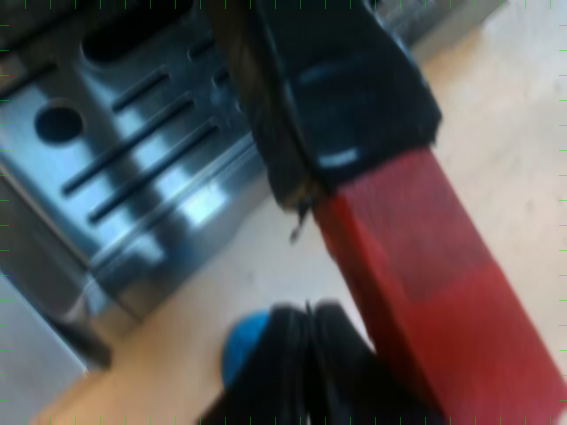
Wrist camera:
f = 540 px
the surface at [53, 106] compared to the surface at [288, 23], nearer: the surface at [288, 23]
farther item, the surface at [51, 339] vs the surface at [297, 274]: the surface at [297, 274]
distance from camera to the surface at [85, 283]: 204 millimeters
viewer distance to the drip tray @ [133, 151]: 219 millimeters
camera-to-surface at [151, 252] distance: 215 millimeters
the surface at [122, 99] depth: 223 millimeters
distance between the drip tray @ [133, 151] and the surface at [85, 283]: 56 millimeters
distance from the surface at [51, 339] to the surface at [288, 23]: 167 millimeters
